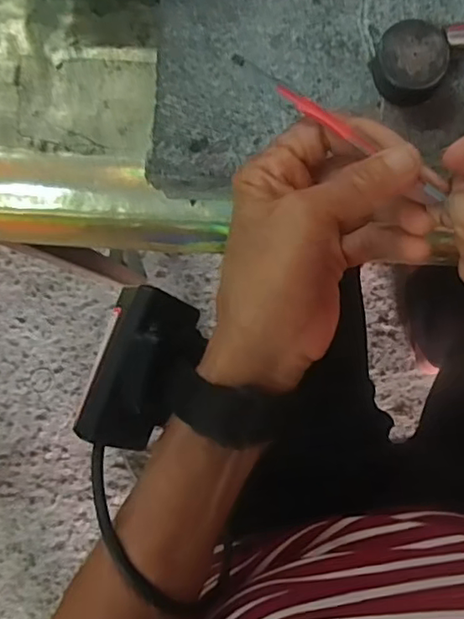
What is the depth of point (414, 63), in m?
0.294
